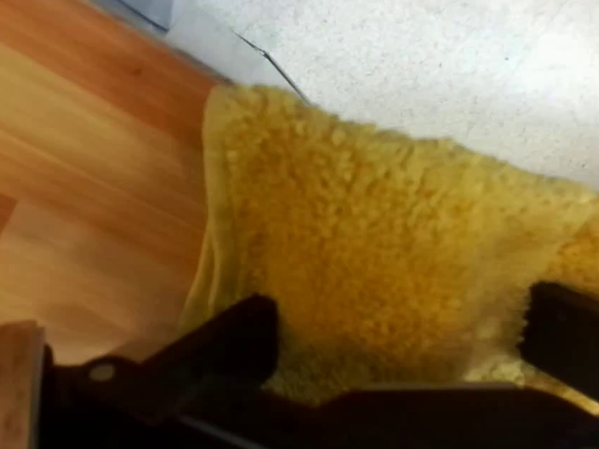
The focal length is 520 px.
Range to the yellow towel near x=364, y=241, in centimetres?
12.0 cm.

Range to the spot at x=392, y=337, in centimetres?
12.9 cm.

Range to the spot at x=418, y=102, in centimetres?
70.2 cm.

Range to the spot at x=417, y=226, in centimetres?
11.9 cm.

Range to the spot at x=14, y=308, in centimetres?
12.3 cm.

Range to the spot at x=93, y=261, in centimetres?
12.0 cm.

